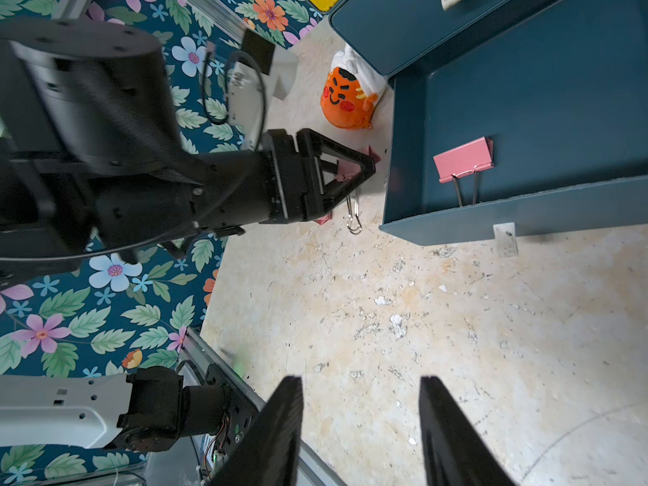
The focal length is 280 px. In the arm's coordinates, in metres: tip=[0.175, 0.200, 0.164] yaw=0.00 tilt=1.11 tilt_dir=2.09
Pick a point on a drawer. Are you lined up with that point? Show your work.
Drawer: pixel (381, 12)
Where the gripper would land if it went straight down: (518, 382)
Gap right in the image ≈ -0.005 m
Gap up in the image ≈ 0.233 m
Image right, in the arm's axes = (cos(yaw), sin(yaw)) = (cos(0.00), sin(0.00)) = (1.000, 0.000)
Image up, in the arm's axes = (-sin(yaw), cos(yaw)) = (0.000, 1.000)
Move = gap right × image right + gap up × image up = -0.005 × (1.000, 0.000) + 0.233 × (0.000, 1.000) = (-0.005, 0.233) m
Target = tip + move = (0.175, 0.200) + (-0.005, 0.233) = (0.170, 0.433) m
Distance to move = √((-0.005)² + 0.233²) = 0.233 m
Lined up (within 0.02 m)? 0.233 ≥ 0.02, so no
